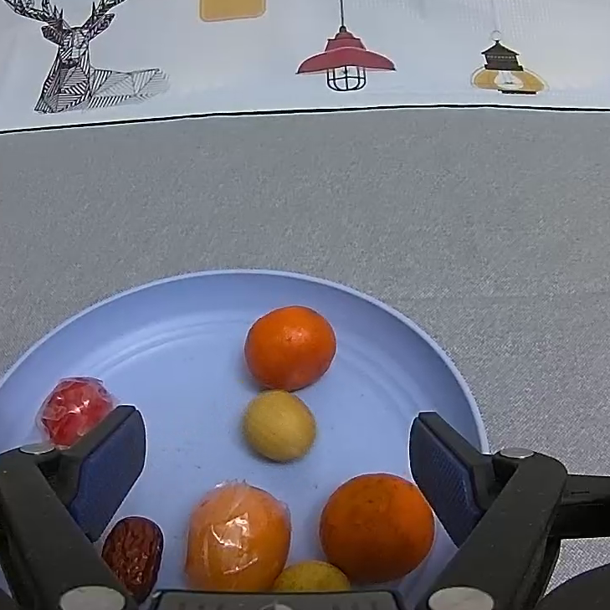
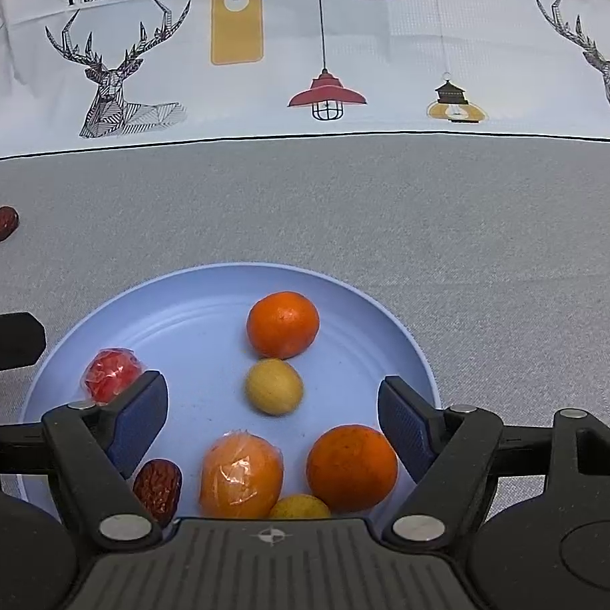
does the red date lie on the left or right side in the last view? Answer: left
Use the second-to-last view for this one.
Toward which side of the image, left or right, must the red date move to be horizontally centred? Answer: right
